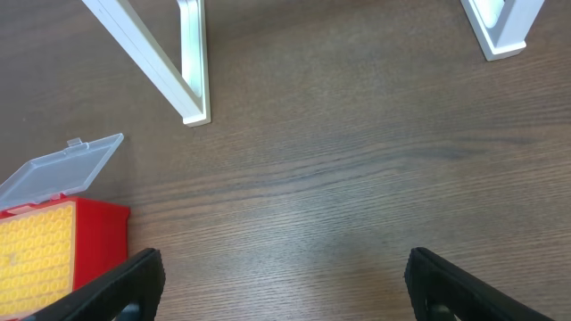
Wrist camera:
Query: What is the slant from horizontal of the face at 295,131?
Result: About 0°
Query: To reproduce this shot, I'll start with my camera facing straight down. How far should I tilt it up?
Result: About 21°
